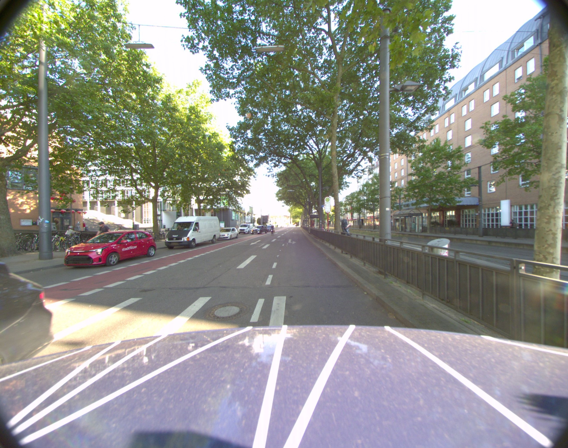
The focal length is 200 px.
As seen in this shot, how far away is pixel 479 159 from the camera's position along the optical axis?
1228 inches

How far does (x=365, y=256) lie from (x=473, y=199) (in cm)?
3750

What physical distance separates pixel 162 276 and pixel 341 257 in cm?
702

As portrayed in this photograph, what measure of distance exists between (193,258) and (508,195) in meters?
39.2

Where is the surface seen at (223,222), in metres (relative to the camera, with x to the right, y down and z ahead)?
(-18.37, -1.05, 59.17)

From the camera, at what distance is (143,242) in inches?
405

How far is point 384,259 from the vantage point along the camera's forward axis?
4.80 m

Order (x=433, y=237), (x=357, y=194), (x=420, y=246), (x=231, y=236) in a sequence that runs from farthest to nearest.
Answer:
1. (x=357, y=194)
2. (x=231, y=236)
3. (x=433, y=237)
4. (x=420, y=246)

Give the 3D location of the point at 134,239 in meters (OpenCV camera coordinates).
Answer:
(-7.40, 0.67, 9.80)

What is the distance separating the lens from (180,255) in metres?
11.9

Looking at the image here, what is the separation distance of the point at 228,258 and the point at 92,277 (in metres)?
5.06

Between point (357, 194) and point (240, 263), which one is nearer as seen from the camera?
point (240, 263)

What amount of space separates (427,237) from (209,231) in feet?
69.7

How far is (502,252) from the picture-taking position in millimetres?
11040

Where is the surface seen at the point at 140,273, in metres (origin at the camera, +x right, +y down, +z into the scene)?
(-5.45, 1.79, 7.52)

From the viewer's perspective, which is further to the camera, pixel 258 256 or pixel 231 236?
pixel 231 236

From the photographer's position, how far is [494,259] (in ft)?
30.0

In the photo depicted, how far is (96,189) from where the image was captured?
64.2 ft

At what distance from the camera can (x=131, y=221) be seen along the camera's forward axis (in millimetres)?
59883

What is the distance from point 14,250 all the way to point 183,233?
8.16 m

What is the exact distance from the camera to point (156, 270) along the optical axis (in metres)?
8.01

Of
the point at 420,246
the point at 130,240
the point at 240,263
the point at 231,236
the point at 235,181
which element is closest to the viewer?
the point at 240,263

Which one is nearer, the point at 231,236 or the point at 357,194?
the point at 231,236
